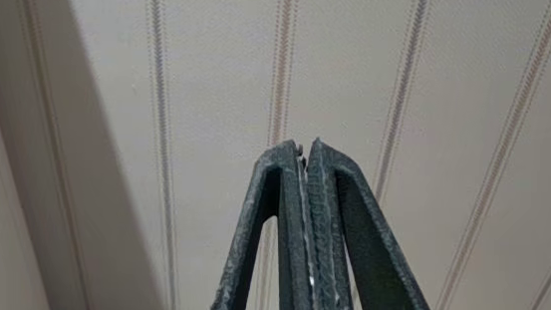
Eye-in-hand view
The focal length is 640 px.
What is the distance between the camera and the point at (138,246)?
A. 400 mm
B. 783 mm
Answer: B
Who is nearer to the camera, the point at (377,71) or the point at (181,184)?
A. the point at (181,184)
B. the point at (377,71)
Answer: B
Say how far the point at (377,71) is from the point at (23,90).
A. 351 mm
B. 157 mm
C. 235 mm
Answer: A
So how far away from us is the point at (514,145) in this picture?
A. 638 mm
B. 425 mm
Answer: A
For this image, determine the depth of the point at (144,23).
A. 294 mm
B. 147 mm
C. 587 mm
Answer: C
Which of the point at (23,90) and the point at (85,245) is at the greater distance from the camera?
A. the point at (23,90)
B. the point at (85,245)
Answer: B
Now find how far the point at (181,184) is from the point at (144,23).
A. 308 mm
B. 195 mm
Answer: B
